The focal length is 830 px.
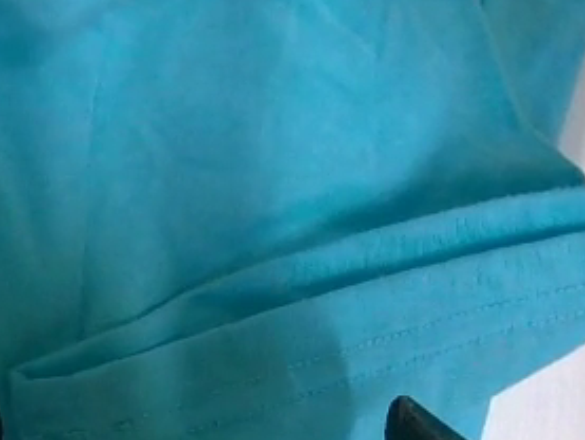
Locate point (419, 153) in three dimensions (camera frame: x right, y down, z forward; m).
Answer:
(0.028, -0.015, 0.194)

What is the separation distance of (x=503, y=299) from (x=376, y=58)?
0.193 feet

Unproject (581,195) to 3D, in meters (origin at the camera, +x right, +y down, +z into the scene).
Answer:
(0.060, -0.005, 0.181)

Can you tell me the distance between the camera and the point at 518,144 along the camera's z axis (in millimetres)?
207

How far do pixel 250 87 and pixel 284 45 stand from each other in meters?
0.012

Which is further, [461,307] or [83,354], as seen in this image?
[461,307]

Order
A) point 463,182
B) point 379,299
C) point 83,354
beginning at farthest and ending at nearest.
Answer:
point 463,182
point 379,299
point 83,354

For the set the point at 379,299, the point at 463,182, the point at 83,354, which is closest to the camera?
the point at 83,354

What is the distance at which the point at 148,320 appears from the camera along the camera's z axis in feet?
0.531

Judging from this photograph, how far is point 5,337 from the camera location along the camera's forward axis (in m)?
0.151

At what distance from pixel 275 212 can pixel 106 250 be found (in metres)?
0.037

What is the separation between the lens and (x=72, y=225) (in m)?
0.158

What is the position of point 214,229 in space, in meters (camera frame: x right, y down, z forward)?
(-0.016, 0.002, 0.171)

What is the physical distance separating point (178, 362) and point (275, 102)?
0.058 meters

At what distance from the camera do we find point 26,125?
0.154 m

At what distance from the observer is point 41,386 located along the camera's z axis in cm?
15.1

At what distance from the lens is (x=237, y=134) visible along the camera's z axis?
0.173 metres

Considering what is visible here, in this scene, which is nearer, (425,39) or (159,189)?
(159,189)

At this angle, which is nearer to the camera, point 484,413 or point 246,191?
point 246,191

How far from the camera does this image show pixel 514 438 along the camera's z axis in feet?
0.746

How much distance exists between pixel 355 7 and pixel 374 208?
0.140 feet

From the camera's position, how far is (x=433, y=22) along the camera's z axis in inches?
7.52
